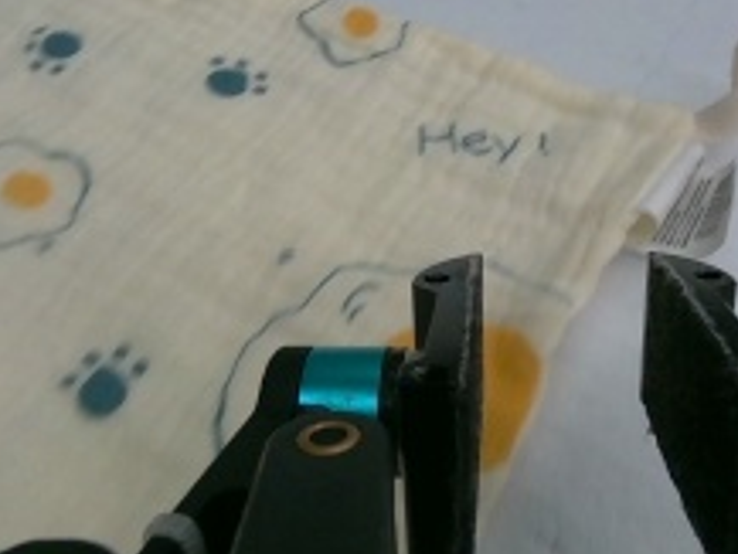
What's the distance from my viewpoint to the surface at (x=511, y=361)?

149 millimetres.

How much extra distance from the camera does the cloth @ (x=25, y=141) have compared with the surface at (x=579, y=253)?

26 millimetres.

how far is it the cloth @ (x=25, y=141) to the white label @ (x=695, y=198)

159 millimetres.

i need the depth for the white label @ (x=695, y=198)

169 millimetres.

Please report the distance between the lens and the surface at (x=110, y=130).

189 millimetres.

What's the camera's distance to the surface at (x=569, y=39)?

203 millimetres.

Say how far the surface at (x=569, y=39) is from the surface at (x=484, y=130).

45 millimetres.

